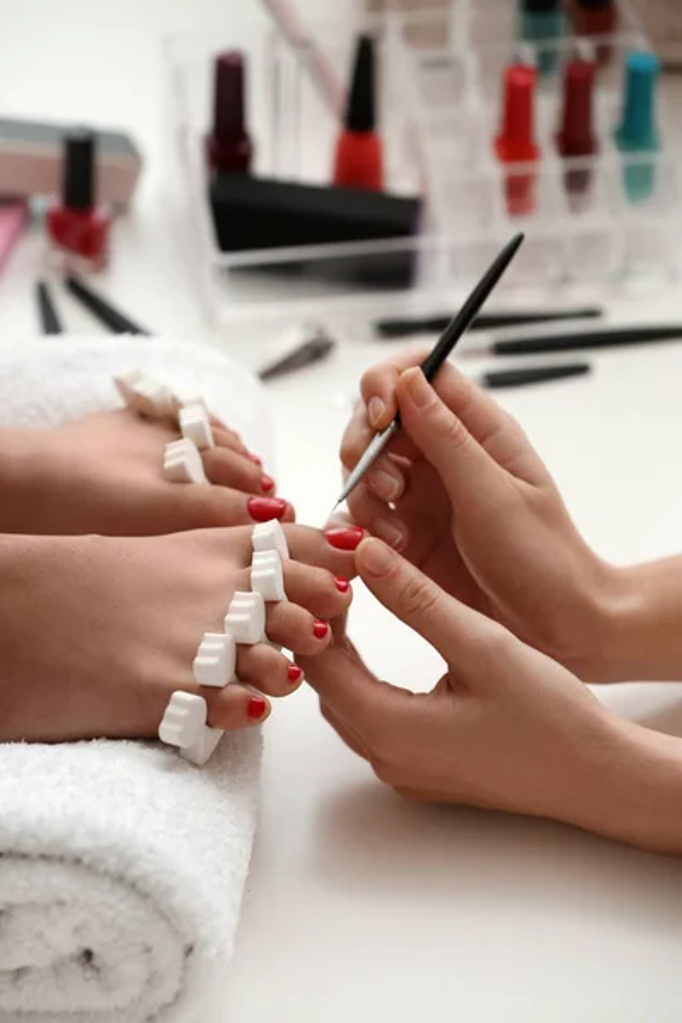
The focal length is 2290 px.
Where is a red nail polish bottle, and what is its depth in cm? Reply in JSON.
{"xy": [360, 128], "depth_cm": 123.8}
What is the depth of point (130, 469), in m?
0.918
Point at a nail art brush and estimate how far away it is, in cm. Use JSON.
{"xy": [439, 357], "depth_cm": 90.6}
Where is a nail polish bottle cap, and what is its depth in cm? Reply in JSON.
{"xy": [362, 89], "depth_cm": 123.2}
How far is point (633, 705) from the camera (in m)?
0.925
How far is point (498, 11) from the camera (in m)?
1.361
